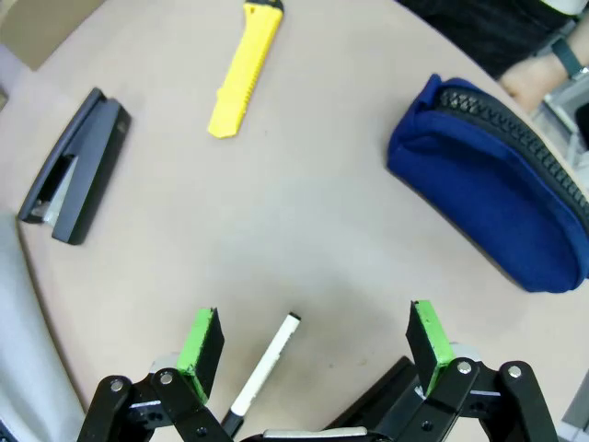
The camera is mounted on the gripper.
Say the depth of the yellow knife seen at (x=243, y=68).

The yellow knife seen at (x=243, y=68) sits about 0.248 m away.

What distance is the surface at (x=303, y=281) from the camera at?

It's about 0.247 m away.

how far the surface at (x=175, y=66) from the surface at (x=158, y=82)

The distance is about 0.020 m.

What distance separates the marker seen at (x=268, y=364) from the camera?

Roughly 0.232 m from the viewpoint.

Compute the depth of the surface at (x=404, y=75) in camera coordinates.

Roughly 0.276 m.

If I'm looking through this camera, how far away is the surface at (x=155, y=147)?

0.242 m.

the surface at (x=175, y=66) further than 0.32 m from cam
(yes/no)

No.

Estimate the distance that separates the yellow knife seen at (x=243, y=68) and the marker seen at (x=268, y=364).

Best guess: 0.229 m.

